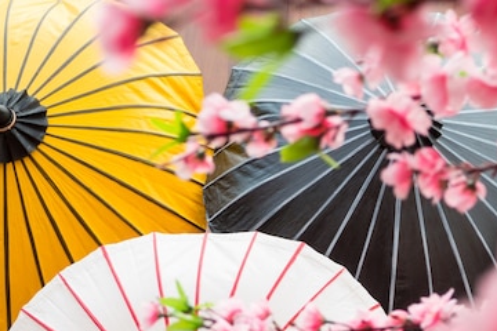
(1) The umbrella rib at <113, 179> — depth?
Solution: 1.86 meters
